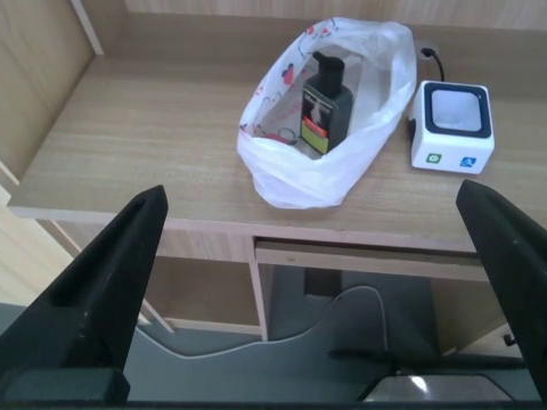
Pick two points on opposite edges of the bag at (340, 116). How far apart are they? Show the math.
Real size ≈ 16.5 cm
Edge pixels: (271, 68), (382, 146)
Size in the image = √((382 - 271)² + (146 - 68)²) = 136 px
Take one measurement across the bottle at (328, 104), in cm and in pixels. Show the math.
Real size ≈ 6.1 cm
Edge pixels: (303, 101), (351, 107)
Size in the image = √((351 - 303)² + (107 - 101)²) = 48 px
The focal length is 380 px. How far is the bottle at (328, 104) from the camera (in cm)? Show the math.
Distance = focal length × real size / size in the image = 380 × 6.1 / 48 = 48.3 cm
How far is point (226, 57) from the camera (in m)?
0.633
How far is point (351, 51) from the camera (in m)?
0.583
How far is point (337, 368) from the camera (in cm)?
98.6
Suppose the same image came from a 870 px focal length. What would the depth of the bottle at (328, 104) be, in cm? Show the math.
Distance = focal length × real size / size in the image = 870 × 6.1 / 48 = 110.6 cm
